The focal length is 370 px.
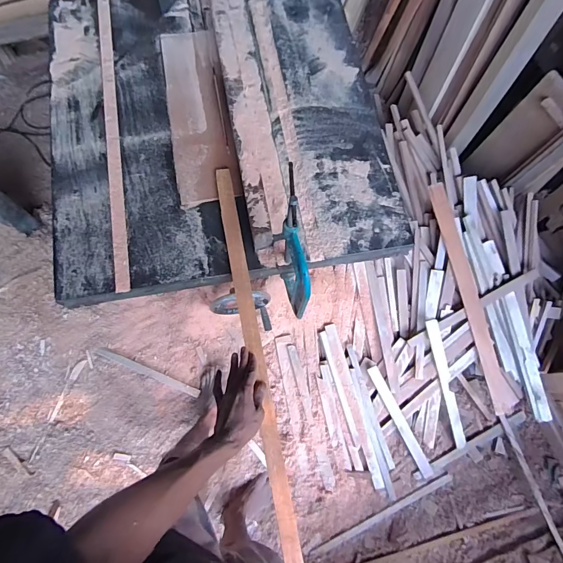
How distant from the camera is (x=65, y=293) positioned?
696mm

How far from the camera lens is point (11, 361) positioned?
125.1 centimetres

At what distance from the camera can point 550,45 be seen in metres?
1.480

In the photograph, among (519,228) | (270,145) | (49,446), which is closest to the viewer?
(270,145)

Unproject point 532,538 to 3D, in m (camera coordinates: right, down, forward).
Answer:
(0.865, 0.888, 1.240)

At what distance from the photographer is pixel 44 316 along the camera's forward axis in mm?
1292

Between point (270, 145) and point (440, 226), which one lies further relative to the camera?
point (440, 226)

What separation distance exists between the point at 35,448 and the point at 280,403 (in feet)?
2.826

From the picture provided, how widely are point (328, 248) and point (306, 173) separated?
17.9 cm

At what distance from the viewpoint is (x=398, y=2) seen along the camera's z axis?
1393mm

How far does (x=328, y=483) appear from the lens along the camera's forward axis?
1.241m

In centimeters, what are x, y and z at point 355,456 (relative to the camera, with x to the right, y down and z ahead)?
(25.9, 61.9, 127.3)

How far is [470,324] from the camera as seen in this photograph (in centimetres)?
128.2

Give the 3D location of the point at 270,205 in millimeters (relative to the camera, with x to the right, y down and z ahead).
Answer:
(-21, -142, 707)

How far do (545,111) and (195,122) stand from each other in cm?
112.8

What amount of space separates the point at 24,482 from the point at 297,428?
3.095ft

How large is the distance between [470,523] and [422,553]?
0.204 metres

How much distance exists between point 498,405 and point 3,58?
2.615 m

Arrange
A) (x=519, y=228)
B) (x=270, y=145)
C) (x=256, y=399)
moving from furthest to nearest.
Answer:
(x=519, y=228), (x=270, y=145), (x=256, y=399)

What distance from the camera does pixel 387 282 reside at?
1.332 m

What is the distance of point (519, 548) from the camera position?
1.228 meters

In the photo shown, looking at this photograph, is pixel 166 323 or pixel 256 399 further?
pixel 166 323

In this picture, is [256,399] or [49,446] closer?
[256,399]
